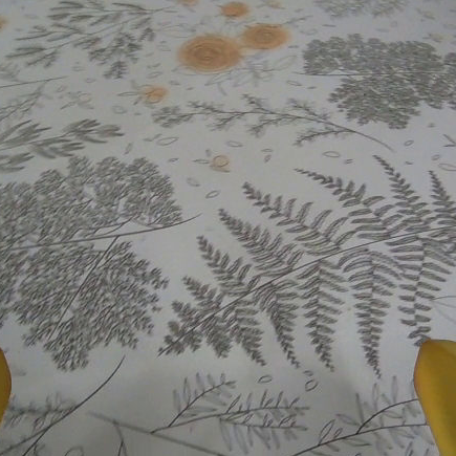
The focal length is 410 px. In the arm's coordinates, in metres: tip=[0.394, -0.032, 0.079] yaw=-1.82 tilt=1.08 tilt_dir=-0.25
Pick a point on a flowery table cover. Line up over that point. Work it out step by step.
Flowery table cover: at (208, 185)
Going straight down, the gripper lands at: (213, 417)
Offset right in the image ≈ 0.000 m
Offset up in the image ≈ 0.105 m
Image right, in the arm's axes = (cos(yaw), sin(yaw)) = (cos(-1.82), sin(-1.82)) = (-0.247, -0.969)
Image up, in the arm's axes = (-sin(yaw), cos(yaw)) = (0.969, -0.247)
Move = offset right · image right + offset up · image up = 0.000 · (-0.247, -0.969) + 0.105 · (0.969, -0.247) = (0.102, -0.026) m
Goal = tip + move = (0.394, -0.032) + (0.102, -0.026) = (0.496, -0.058) m
Distance to move = √(0.102² + (-0.026)²) = 0.105 m
Lined up already (within 0.02 m)? 0.105 ≥ 0.02, so no
